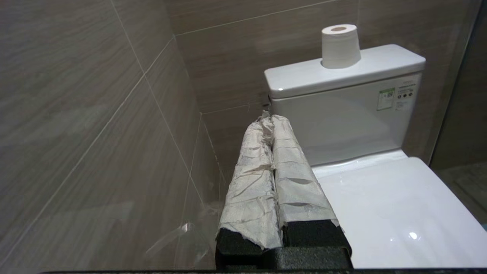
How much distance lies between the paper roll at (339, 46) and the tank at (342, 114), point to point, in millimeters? Roughly 189 millimeters.
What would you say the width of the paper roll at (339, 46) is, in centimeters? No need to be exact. It measures about 10 centimeters.
